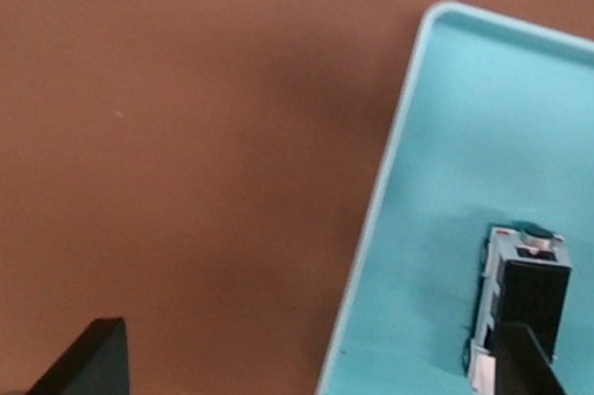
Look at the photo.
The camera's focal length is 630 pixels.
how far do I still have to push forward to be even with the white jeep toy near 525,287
About 8.5 inches along the axis.
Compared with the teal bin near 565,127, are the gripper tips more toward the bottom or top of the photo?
The gripper tips are closer to the bottom edge than the teal bin near 565,127.
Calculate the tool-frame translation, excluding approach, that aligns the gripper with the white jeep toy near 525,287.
Go 4.6 inches right and 3.0 inches down.
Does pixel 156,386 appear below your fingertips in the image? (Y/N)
Y.
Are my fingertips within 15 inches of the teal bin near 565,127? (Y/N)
Y
